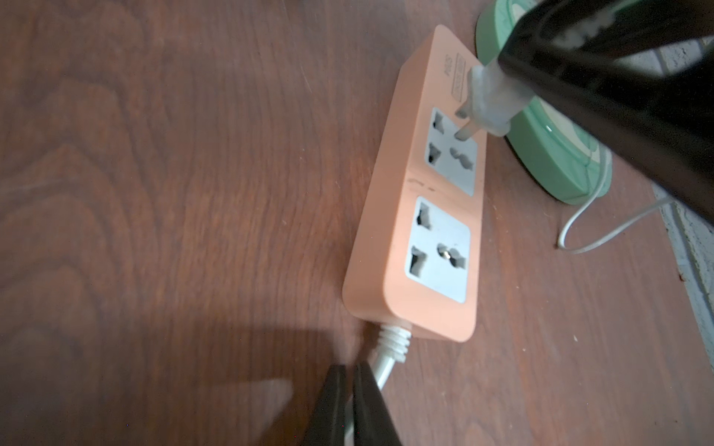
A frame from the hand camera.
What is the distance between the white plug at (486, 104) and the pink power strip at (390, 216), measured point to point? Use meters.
roughly 0.057 m

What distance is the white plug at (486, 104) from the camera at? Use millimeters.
The white plug at (486, 104) sits about 99 mm away.

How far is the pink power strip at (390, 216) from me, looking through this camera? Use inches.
About 3.8 in.

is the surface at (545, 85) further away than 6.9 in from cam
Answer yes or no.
No.

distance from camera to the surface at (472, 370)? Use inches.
Approximately 5.4 in.

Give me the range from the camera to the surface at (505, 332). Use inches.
About 6.2 in from the camera.

